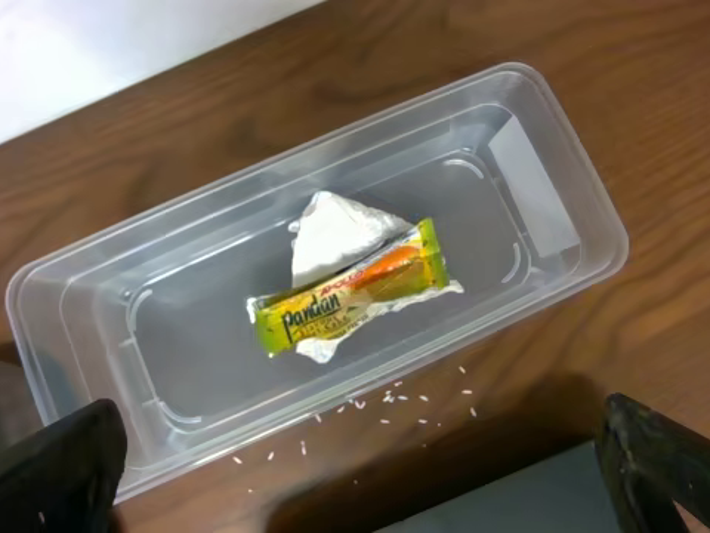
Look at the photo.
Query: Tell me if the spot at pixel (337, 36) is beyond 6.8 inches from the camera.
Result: Yep
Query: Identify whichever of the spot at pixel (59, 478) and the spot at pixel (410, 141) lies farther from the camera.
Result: The spot at pixel (410, 141)
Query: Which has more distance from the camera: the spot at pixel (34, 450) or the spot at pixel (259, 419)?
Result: The spot at pixel (259, 419)
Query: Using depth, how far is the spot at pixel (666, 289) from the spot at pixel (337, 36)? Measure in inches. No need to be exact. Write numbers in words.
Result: Thirteen inches
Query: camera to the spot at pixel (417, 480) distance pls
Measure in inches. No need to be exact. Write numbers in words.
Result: Thirteen inches
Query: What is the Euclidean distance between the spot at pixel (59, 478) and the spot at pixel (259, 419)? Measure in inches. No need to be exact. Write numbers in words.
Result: Eleven inches
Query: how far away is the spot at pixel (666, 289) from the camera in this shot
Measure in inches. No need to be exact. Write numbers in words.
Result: Fourteen inches
